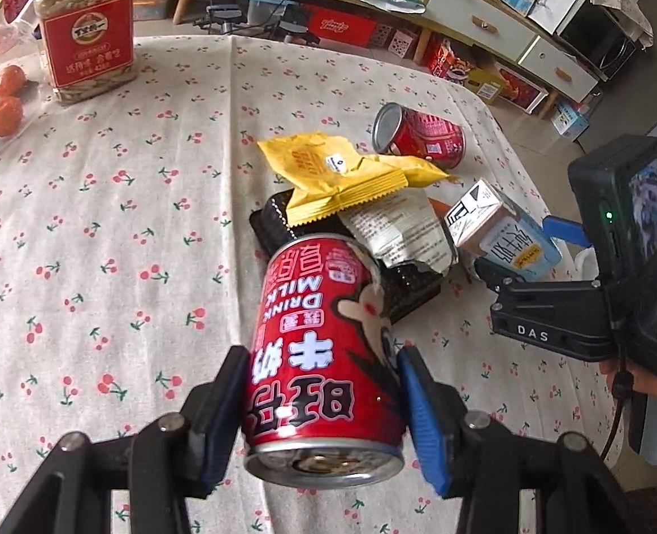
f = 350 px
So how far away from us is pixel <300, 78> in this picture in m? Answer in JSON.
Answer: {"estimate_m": 0.342}
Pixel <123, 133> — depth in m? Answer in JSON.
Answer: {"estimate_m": 0.237}
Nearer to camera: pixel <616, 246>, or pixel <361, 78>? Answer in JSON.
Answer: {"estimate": "pixel <616, 246>"}
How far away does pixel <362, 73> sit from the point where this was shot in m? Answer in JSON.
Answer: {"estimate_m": 0.383}
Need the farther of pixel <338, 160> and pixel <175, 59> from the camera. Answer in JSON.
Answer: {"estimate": "pixel <175, 59>"}
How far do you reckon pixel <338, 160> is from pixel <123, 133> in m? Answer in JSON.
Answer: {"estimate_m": 0.180}
